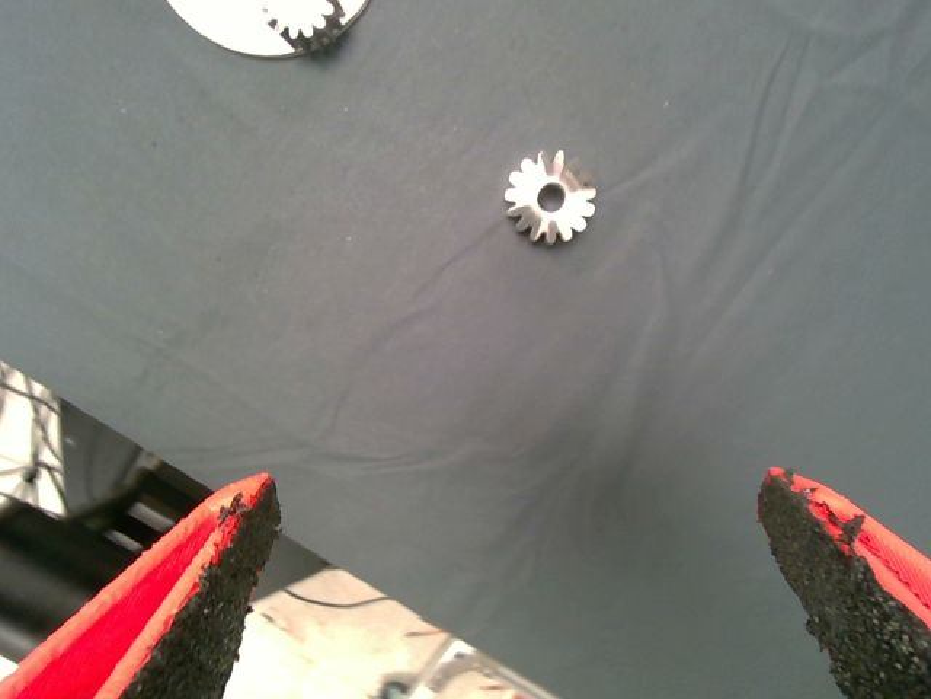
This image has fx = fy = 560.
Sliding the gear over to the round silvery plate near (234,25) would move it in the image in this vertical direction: up.
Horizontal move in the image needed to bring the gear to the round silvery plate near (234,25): left.
